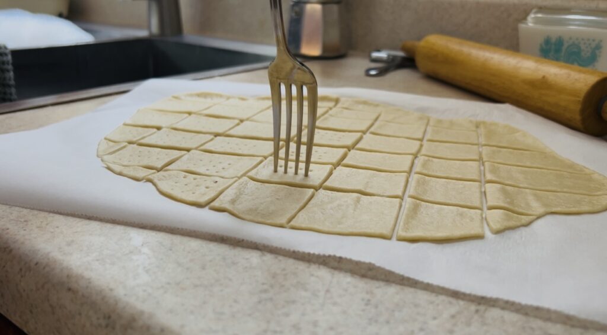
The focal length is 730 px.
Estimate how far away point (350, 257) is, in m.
0.320
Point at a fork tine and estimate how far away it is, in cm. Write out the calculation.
Position in the image: (277, 117)
Endpoints: (274, 79), (277, 171)
Size in the image = √((277 − 274)² + (171 − 79)²) = 92 px
Physical size ≈ 4.8 cm
Depth = focal length × physical size ÷ size in the image = 730 × 4.8 ÷ 92 = 38.1 cm
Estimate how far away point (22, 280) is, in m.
0.321
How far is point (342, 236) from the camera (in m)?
0.334
